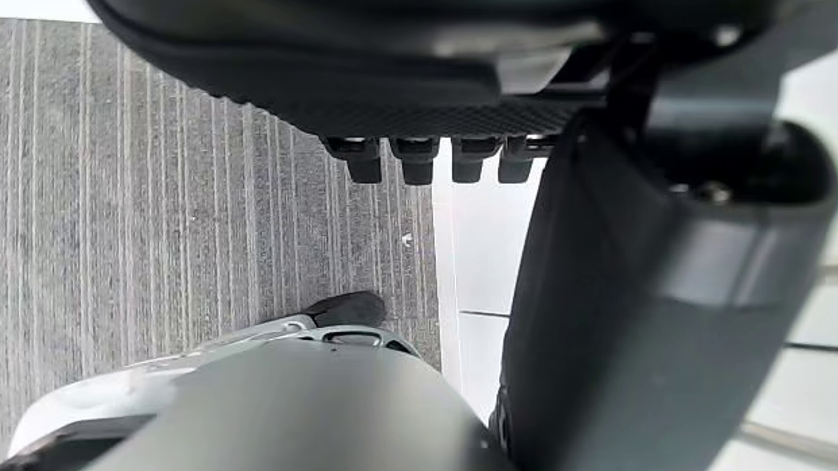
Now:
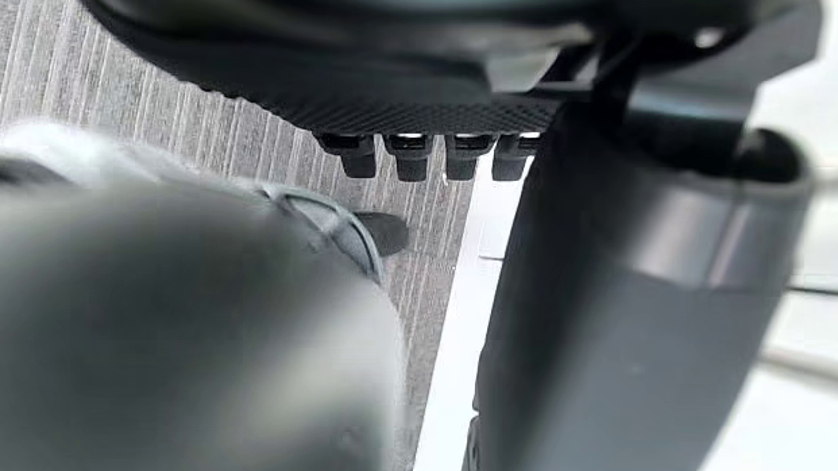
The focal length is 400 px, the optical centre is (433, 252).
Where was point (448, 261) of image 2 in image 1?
[430, 318]
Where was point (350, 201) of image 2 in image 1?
[318, 288]
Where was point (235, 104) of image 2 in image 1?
[179, 227]
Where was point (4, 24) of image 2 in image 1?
out of view
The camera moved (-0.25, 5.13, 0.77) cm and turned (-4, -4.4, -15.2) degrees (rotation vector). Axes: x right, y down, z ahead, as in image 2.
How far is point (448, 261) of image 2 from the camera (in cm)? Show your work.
Same point in image 1: (430, 318)
Lens distortion: small
With the camera's turn undone = (430, 318) rotated by (4, 4.4, 15.2) degrees = (447, 291)
Shift in y = 291 - 261 = 30 px
Pixels from centre = 291 - 252 = 39 px
Depth = (focal length · move down - pixels from centre · move ahead) / shift = (400 · 5.13 - 39 · 0.77) / 30 = (2052 - 30.03) / 30 = 2021.97 / 30 = 67.4 cm
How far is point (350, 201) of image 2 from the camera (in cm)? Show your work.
Same point in image 1: (318, 288)
Lens distortion: small
With the camera's turn undone = (318, 288) rotated by (4, 4.4, 15.2) degrees = (349, 233)
Shift in y = 233 - 201 = 32 px
Pixels from centre = 233 - 252 = -19 px
Depth = (focal length · move down - pixels from centre · move ahead) / shift = (400 · 5.13 - (-19) · 0.77) / 32 = (2052 - (-14.63)) / 32 = 2066.63 / 32 = 64.6 cm
